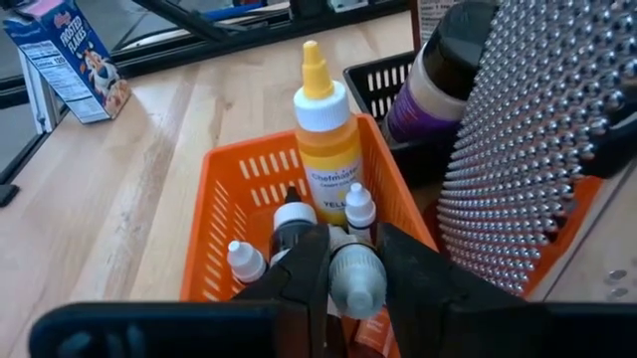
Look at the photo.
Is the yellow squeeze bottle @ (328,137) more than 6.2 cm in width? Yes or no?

No.

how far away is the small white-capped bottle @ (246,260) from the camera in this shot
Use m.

~0.167 m.

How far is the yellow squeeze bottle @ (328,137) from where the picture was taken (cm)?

~16.4 cm.

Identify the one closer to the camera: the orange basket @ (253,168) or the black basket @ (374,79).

The orange basket.

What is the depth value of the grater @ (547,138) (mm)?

~92 mm.

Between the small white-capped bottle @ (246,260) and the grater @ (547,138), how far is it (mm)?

~139 mm.

